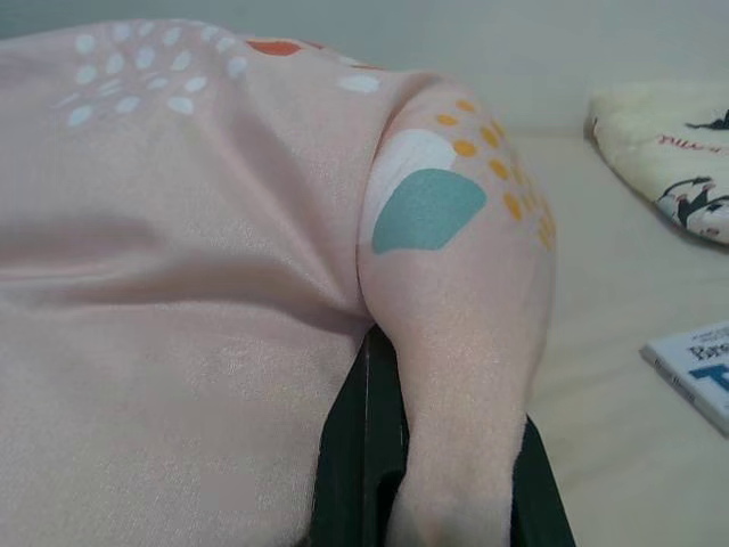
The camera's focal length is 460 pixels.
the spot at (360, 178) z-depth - 99 millimeters
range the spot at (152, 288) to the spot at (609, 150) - 793 millimeters
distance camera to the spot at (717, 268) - 460 millimeters
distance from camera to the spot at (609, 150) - 735 millimeters
